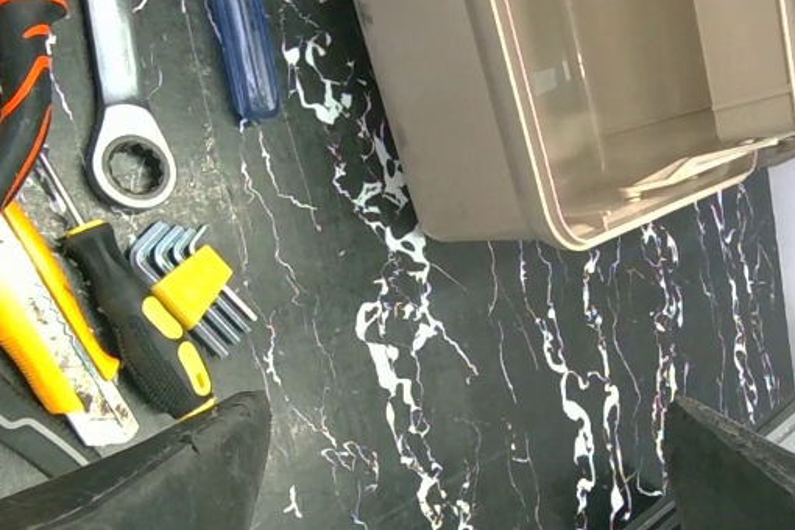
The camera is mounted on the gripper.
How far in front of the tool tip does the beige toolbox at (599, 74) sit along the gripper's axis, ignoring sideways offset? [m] About 0.351 m.
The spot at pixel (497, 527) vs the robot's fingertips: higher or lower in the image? The spot at pixel (497, 527) is lower in the image.
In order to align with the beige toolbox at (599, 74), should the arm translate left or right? I'm going with right.
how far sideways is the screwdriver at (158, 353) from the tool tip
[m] 0.118 m left.
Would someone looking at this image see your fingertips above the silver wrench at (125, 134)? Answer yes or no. No.
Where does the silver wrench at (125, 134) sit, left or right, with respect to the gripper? Left, no doubt.
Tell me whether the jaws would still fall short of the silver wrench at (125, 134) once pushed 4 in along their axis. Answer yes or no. yes
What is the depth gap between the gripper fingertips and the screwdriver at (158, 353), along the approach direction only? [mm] Something like 75 mm.
